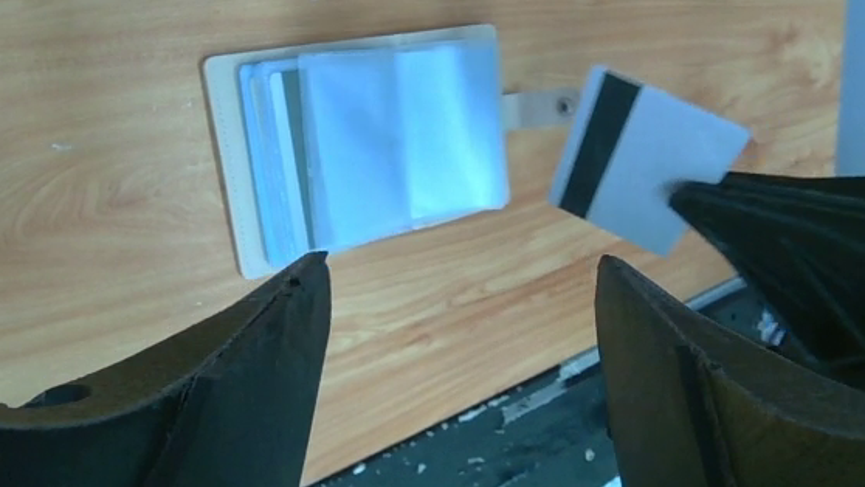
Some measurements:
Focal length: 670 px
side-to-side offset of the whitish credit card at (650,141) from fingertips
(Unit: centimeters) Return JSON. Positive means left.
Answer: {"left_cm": -6.3}
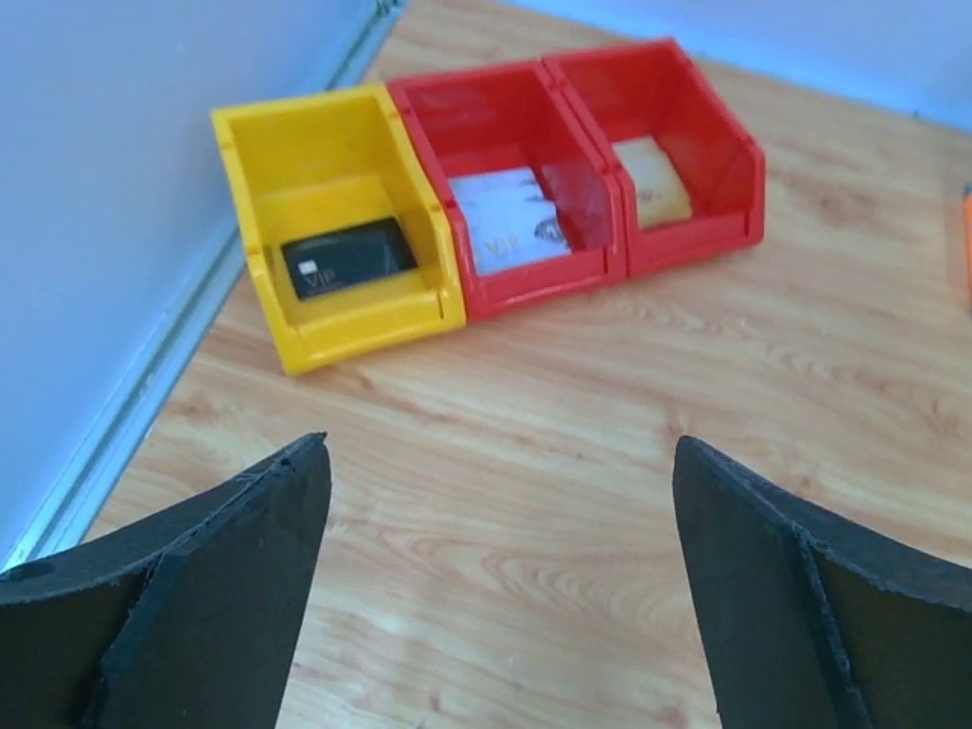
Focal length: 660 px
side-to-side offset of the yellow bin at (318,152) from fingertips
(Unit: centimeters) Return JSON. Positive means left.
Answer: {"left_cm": 13.8}
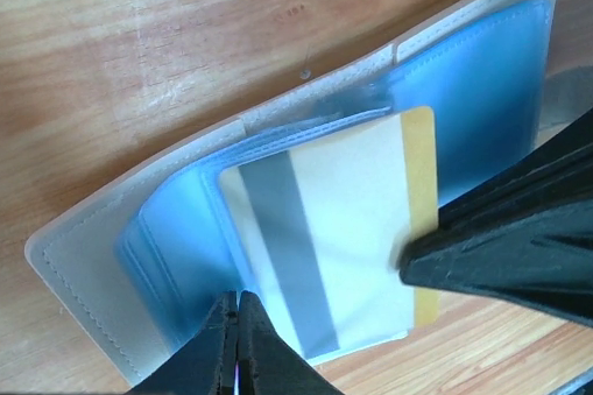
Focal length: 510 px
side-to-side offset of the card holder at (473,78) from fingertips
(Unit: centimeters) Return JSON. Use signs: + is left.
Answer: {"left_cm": -6.9}
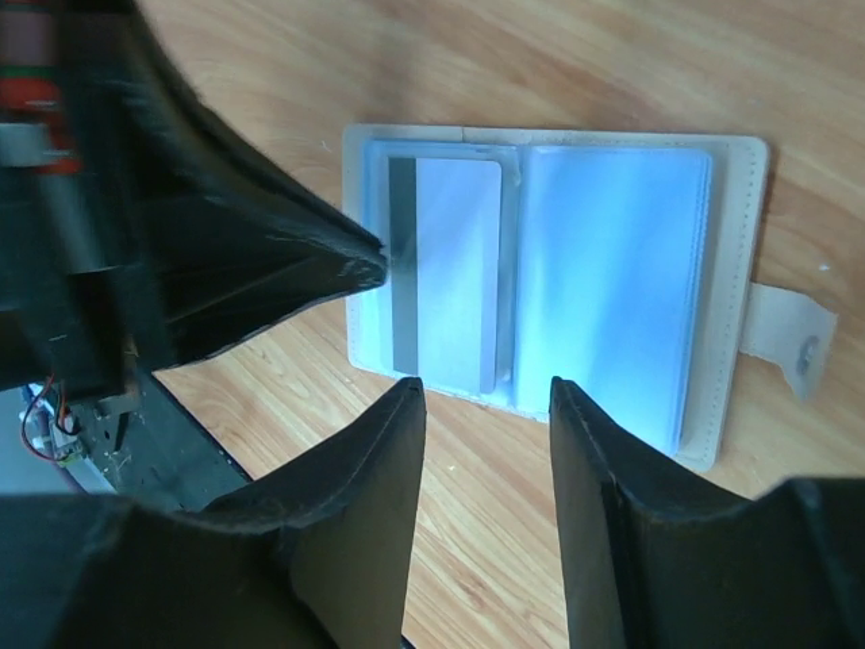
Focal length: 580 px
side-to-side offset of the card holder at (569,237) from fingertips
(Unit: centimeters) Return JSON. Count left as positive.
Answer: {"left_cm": -3.3}
